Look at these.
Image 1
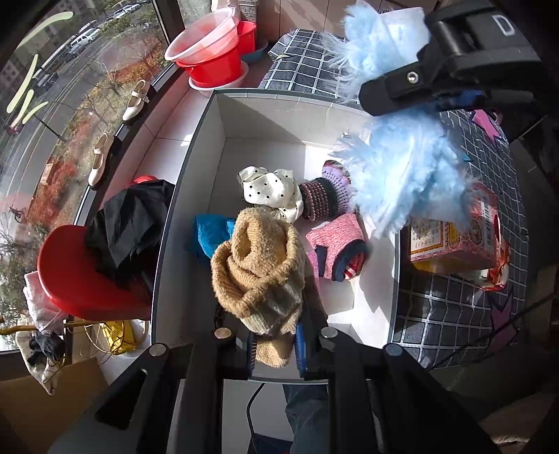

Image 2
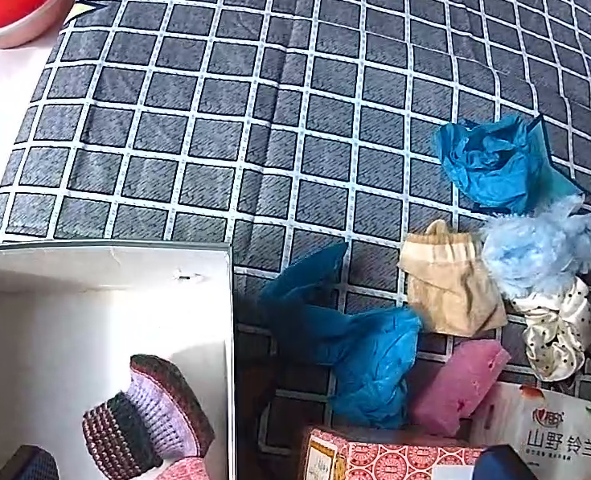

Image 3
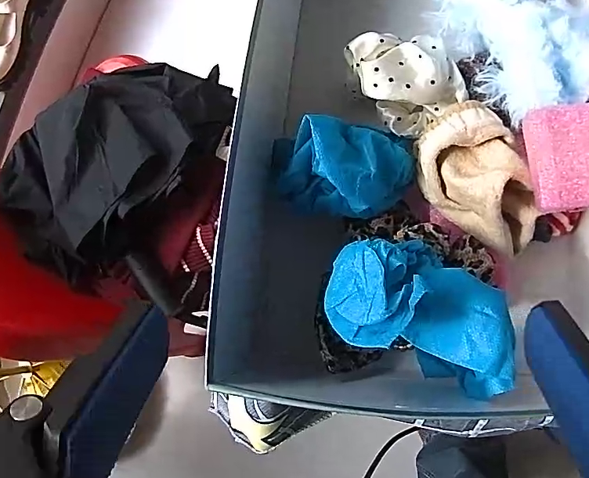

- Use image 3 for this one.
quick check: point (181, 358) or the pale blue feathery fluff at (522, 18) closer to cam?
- the pale blue feathery fluff at (522, 18)
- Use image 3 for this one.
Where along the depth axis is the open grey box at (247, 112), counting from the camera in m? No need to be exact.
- 0.23 m
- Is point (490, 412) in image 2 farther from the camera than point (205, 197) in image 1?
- yes
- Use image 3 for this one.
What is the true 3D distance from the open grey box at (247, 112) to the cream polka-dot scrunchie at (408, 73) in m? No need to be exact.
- 0.09 m
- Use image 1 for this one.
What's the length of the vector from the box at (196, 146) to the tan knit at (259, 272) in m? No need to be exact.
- 0.16 m
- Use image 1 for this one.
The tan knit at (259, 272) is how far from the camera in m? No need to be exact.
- 0.09 m
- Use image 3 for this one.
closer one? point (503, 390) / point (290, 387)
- point (503, 390)
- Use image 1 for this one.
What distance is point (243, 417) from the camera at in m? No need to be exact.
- 0.69 m
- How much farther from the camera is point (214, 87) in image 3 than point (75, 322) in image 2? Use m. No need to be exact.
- 0.26 m
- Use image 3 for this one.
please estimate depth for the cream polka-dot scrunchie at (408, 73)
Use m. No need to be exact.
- 0.25 m
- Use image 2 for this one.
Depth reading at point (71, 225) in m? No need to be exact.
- 0.33 m
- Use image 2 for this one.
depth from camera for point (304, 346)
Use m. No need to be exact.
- 0.31 m
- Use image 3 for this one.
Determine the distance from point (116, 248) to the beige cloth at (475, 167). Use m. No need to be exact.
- 0.44 m
